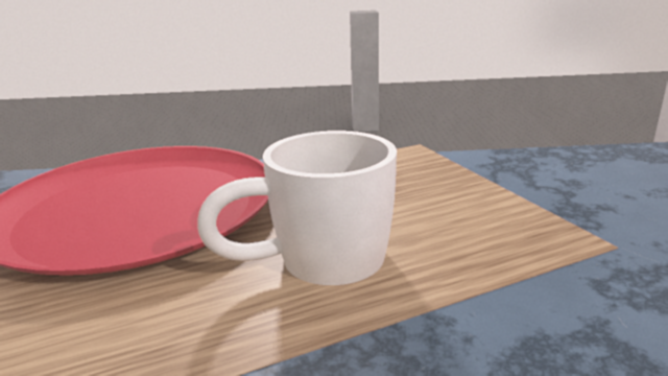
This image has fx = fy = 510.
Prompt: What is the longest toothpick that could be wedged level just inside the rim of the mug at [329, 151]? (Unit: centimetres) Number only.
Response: 6.9

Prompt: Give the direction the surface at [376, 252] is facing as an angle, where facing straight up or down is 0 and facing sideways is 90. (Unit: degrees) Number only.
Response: 80

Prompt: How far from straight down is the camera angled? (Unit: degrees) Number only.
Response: 66

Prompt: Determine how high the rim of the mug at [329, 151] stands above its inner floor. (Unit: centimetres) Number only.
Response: 6.7

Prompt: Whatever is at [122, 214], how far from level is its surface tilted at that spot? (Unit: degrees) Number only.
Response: 0

